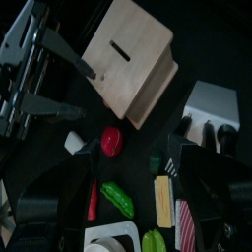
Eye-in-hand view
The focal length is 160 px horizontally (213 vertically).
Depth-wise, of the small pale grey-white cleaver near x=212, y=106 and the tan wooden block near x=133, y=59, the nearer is the small pale grey-white cleaver.
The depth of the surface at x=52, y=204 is 7.0cm.
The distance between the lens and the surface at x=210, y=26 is 34.8cm.
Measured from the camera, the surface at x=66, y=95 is 51.4cm away.
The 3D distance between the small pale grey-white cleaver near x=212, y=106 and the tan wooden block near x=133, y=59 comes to 14.7cm.
